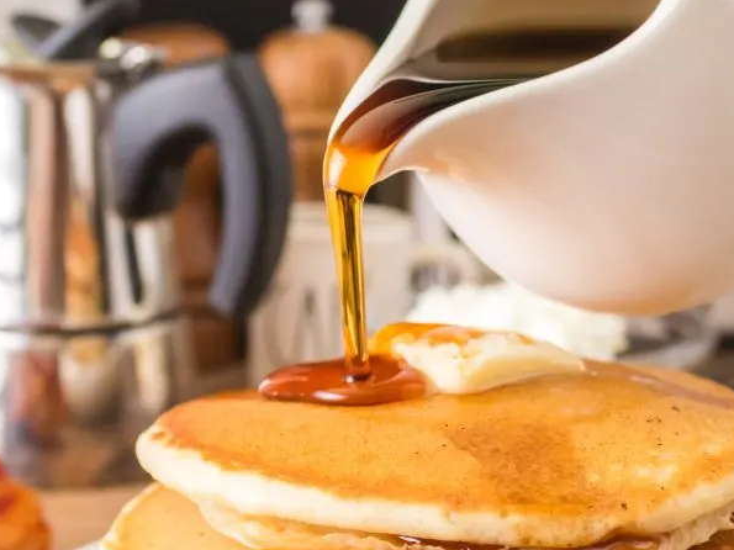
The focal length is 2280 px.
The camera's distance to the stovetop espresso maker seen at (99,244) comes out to 682 mm.
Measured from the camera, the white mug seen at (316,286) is 760 mm away.
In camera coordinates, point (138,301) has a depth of 693 mm.
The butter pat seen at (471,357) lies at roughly 462 mm from the camera.
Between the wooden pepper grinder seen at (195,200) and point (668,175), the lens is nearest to point (668,175).
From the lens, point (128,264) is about 690 mm away.
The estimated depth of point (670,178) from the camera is 436 mm.
